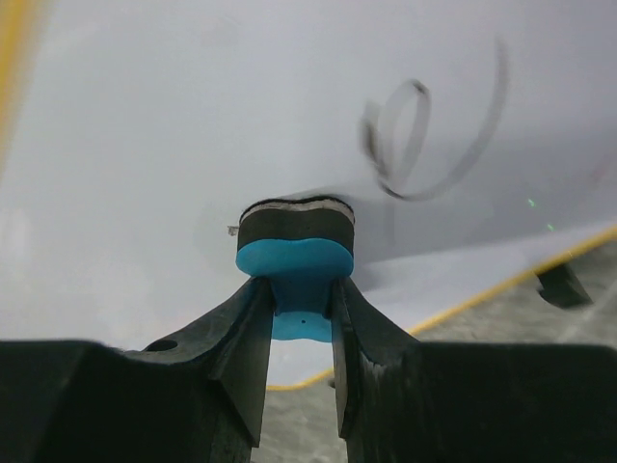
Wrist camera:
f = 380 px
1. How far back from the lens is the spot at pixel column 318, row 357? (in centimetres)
Roughly 23.7 cm.
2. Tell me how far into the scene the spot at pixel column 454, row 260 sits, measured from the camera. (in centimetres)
Maybe 17.9 cm.
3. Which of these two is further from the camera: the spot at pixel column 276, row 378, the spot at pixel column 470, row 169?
The spot at pixel column 276, row 378 is the farther one.
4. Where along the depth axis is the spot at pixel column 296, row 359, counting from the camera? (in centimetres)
I'd estimate 23.3 cm.
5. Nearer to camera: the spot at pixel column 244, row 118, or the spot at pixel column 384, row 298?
The closer one is the spot at pixel column 244, row 118.
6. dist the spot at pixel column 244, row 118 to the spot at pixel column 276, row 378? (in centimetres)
Close to 19.1 cm.
